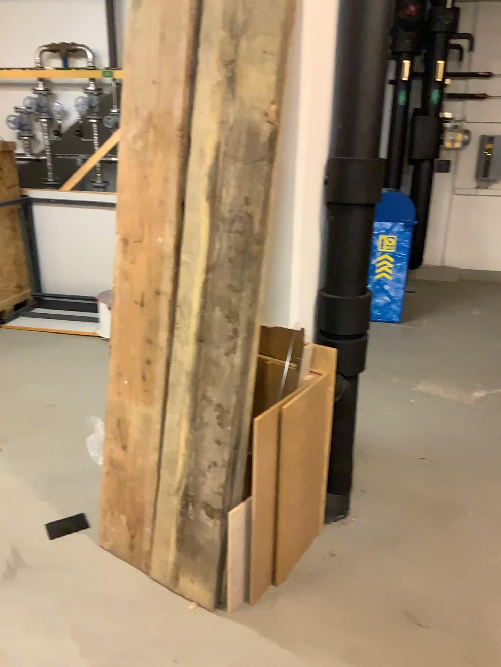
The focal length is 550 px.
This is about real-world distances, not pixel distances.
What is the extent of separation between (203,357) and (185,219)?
1.40ft

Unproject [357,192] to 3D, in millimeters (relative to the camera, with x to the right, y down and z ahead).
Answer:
(372, -460, 1908)

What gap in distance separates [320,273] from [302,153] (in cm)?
42

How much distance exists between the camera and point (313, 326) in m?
2.03

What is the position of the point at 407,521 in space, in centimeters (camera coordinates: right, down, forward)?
(65, 80, 228)

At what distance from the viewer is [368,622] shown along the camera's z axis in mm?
1809

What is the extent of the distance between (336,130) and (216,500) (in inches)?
50.8

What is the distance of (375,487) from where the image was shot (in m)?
2.51

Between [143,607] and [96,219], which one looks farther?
[96,219]

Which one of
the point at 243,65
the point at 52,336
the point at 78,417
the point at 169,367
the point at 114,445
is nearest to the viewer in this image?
the point at 243,65

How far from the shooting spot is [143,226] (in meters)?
1.79

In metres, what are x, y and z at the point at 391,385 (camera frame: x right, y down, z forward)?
(0.90, 0.38, 3.51)

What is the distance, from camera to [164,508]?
1880mm

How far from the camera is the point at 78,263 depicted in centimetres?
470

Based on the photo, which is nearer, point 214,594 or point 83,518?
point 214,594

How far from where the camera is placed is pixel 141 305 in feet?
6.05

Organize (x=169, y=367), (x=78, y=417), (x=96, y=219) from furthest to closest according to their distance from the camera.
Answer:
(x=96, y=219), (x=78, y=417), (x=169, y=367)

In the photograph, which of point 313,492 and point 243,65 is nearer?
point 243,65

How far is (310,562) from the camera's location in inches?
80.9

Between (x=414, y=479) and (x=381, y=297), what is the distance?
2.34 meters

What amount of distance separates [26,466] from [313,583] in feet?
4.68

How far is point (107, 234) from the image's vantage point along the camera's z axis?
454cm

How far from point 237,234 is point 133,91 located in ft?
1.96
